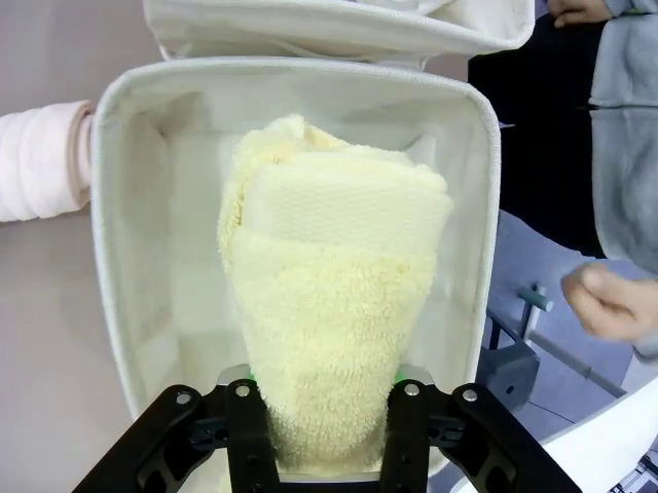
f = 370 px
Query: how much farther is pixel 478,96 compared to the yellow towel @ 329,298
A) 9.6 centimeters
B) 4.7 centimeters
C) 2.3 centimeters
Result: A
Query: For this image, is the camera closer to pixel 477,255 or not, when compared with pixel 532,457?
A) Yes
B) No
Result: B
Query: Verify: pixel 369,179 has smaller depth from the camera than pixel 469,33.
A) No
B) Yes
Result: B
